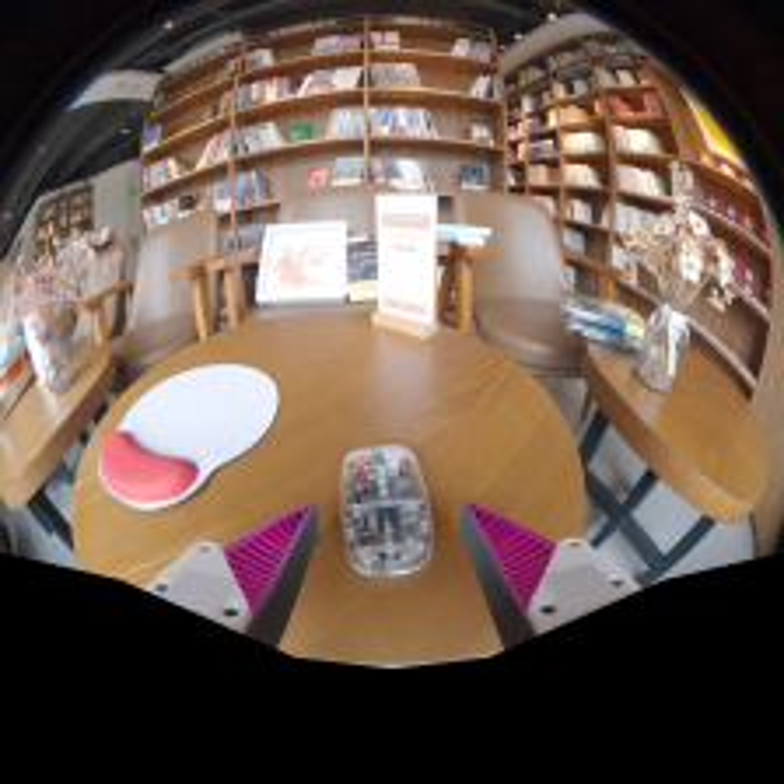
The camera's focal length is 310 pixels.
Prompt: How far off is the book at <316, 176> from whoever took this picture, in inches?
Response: 66.3 inches

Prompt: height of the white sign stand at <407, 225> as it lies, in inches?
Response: 8.0 inches

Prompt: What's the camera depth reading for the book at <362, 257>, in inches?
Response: 36.9 inches

